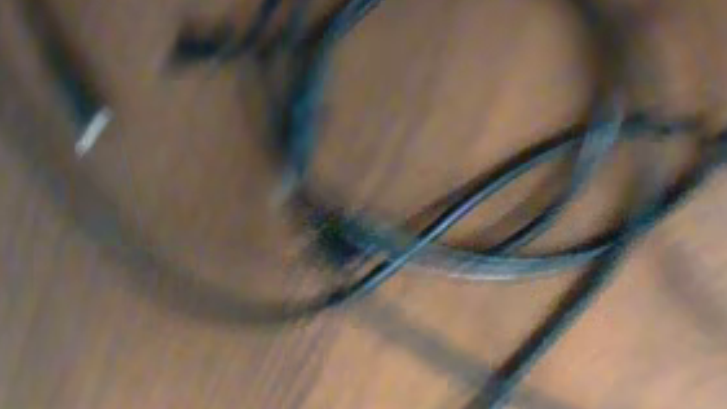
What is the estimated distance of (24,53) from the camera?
0.38 metres

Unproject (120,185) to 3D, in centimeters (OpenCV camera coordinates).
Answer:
(-10.0, -0.8, 36.1)

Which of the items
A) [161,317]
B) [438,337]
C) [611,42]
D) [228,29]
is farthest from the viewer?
[161,317]

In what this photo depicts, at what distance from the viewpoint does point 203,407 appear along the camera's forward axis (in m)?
0.35

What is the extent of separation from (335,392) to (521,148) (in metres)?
0.12

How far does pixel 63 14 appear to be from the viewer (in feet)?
1.20

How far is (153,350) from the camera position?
1.185 ft

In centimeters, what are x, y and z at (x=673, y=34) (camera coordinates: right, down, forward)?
(10.4, -5.7, 27.2)

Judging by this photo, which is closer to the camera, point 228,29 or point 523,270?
point 523,270

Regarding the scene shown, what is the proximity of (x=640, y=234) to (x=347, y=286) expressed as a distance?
111 mm

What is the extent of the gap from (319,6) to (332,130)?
0.154 feet

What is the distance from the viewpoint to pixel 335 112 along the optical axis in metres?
0.32

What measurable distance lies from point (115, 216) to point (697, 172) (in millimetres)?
234

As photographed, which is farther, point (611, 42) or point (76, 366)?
point (76, 366)

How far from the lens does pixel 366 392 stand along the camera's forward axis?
1.067 ft

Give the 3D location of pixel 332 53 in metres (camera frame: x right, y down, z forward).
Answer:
(-0.011, -0.057, 0.319)

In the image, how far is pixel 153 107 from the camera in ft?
1.15

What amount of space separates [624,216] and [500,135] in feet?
0.17

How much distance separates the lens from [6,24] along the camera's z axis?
0.38 meters

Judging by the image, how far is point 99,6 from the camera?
358 millimetres

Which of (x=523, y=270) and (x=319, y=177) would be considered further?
(x=319, y=177)

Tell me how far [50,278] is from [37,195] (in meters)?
0.04

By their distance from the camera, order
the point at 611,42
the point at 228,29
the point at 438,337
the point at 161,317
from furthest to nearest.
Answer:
the point at 161,317 → the point at 228,29 → the point at 438,337 → the point at 611,42
